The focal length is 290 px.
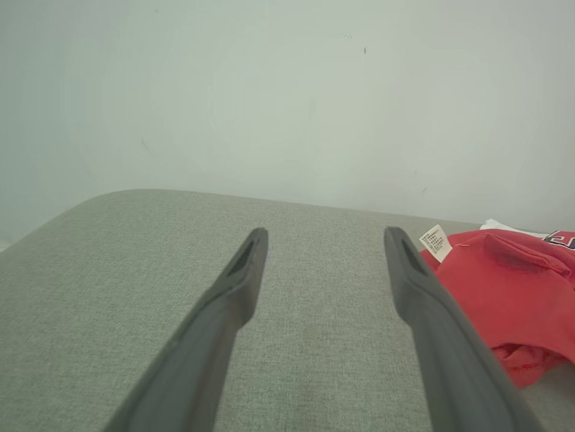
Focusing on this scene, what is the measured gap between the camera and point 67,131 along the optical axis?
2.013ft

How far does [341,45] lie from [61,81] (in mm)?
523

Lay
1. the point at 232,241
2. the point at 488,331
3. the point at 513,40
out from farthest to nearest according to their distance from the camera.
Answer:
the point at 513,40 > the point at 232,241 > the point at 488,331

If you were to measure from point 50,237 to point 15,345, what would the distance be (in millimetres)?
169

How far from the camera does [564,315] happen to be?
19.2 centimetres

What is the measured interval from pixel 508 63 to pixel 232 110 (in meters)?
0.53

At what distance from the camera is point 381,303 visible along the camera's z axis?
10.15 inches

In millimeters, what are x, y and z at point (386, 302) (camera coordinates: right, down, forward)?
(94, 81, 261)

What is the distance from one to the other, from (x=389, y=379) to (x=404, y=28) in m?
0.56

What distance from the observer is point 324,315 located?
0.24 m

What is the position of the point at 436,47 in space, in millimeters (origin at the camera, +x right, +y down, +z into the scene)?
(270, -308, 499)

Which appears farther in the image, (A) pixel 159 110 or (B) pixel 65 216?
(A) pixel 159 110

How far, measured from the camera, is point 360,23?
1.632ft

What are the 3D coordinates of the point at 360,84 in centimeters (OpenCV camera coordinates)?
(13.7, -24.6, 53.5)

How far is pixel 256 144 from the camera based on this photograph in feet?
1.95

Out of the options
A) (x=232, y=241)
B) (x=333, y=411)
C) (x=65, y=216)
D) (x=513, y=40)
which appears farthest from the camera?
(x=513, y=40)

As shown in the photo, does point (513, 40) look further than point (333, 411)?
Yes

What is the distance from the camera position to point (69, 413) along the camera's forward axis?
0.585 ft

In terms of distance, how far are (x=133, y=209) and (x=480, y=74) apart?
2.087 feet

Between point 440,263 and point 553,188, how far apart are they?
556mm

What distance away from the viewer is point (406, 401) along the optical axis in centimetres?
18.4

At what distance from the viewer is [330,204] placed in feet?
2.08

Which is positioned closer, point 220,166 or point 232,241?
point 232,241
